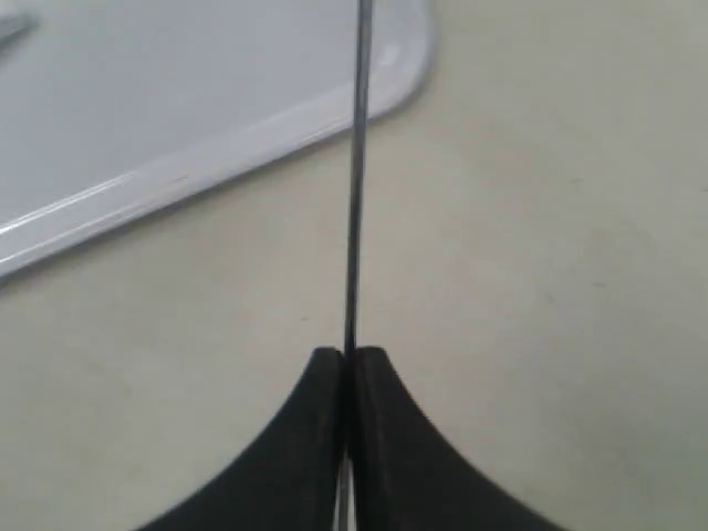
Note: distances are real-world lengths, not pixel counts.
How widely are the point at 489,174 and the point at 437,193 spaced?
27 millimetres

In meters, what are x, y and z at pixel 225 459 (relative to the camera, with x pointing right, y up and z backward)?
(-0.065, -0.111, -0.279)

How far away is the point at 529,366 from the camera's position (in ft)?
0.972

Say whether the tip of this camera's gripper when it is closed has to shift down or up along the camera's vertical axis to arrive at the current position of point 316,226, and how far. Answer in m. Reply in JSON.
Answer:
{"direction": "up", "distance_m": 0.040}

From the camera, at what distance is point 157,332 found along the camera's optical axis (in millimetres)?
263

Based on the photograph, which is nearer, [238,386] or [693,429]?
[238,386]

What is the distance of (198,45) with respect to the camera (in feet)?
0.783

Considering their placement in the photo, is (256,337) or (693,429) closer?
(256,337)

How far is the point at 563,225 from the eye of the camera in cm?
28.0

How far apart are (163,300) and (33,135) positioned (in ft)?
0.298

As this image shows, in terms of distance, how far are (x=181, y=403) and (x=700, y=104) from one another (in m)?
0.296

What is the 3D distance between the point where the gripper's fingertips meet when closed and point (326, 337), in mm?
158

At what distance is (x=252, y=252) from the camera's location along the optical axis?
0.262m

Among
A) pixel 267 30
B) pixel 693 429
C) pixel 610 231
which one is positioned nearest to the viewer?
pixel 267 30

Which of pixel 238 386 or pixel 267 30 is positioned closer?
pixel 267 30

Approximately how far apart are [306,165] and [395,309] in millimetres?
86

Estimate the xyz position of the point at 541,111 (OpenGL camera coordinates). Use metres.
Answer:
(0.091, 0.063, -0.264)

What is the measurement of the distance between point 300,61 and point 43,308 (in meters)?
0.163

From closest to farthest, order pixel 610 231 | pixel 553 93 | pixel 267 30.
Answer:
pixel 267 30 → pixel 553 93 → pixel 610 231

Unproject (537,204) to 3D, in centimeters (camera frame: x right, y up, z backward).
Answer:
(9.3, 1.9, -27.5)

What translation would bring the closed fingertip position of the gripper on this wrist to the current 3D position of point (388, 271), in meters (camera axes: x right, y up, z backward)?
(0.019, 0.017, -0.154)

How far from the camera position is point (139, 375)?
26.5 cm

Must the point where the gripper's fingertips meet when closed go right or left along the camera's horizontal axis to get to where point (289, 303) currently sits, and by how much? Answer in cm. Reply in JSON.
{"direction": "left", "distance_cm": 3.1}

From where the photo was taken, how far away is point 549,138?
26.8cm

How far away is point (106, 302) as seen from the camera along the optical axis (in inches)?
10.11

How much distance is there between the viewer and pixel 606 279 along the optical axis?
29.1 cm

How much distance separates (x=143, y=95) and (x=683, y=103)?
0.256m
